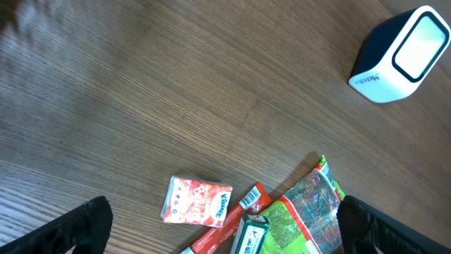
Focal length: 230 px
If the red packet at x=198, y=198 is struck on the side facing away from the white barcode scanner, which way does it get knocked from the camera's view, right or left? right
If a cursor moved straight across the picture from right to left, would it pass the white barcode scanner before the red packet at x=198, y=198? yes
If a level laser beam moves downward across the image from its top, which of the red packet at x=198, y=198 or the white barcode scanner does it cross first? the white barcode scanner
